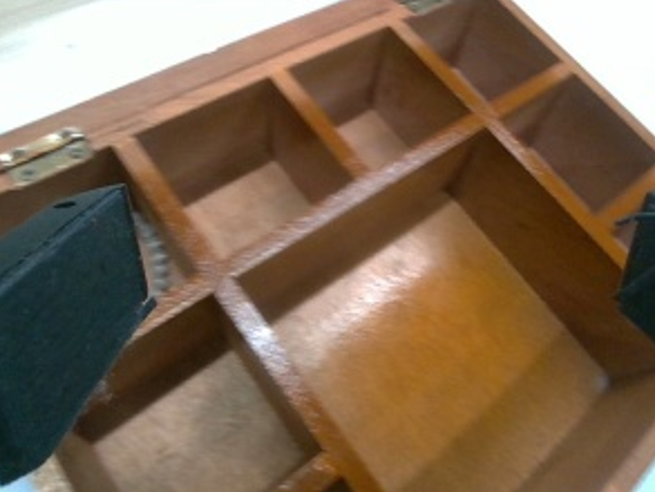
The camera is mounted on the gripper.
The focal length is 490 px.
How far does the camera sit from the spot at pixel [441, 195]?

Approximately 23.6 cm.

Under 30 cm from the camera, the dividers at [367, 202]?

Yes.

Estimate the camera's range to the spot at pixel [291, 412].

Approximately 14.9 cm.

